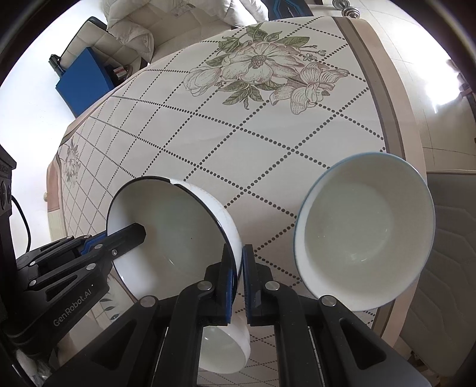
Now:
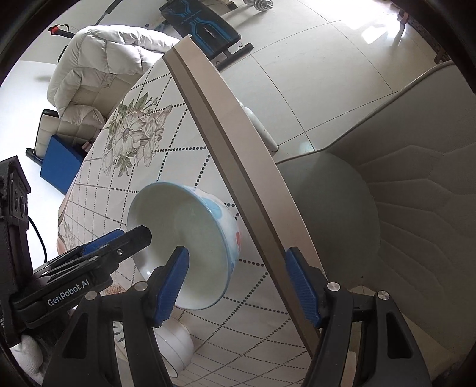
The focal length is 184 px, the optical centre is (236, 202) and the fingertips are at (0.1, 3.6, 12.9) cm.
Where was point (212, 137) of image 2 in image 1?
[389, 133]
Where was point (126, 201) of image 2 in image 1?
[228, 140]
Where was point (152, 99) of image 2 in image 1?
[317, 47]
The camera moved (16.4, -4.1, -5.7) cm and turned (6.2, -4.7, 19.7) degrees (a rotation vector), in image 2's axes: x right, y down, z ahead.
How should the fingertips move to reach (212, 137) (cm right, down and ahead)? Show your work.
Same point in image 1: (389, 133)
Lens distortion: too large to triangulate
Depth ≈ 18.5 cm
Right of the camera ≈ -2.6 cm
Down from the camera ≈ -6.8 cm
From the fingertips = (right, down, depth) − fingertips = (-2.6, -6.8, 18.5) − (0.1, 3.6, 12.9) = (-2.7, -10.4, 5.6) cm
Between the fingers? no
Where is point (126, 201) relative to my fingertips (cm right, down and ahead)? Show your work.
Same point in image 1: (228, 140)
Lens distortion: too large to triangulate
Depth ≈ 25.5 cm
Right of the camera ≈ -17.5 cm
Down from the camera ≈ -0.1 cm
From the fingertips = (right, down, depth) − fingertips = (-17.5, -0.1, 25.5) − (0.1, 3.6, 12.9) = (-17.6, -3.7, 12.6) cm
Between the fingers? no
